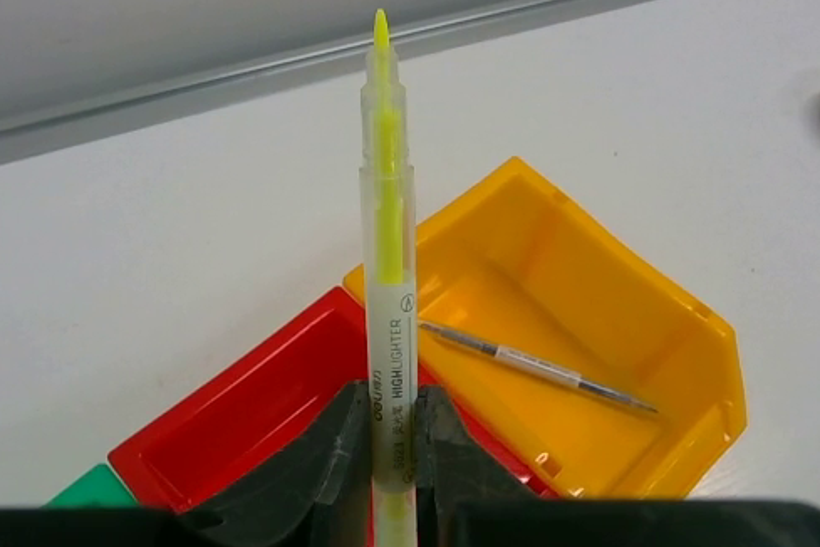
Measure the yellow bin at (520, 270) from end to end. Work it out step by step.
True size ~ 17.9 cm
Opposite edges: (430, 218), (707, 467)
Apparent size = sqrt((707 - 430)**2 + (467 - 218)**2) = 372 px
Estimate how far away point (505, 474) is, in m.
0.093
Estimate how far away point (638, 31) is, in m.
0.508
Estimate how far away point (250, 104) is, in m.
0.444
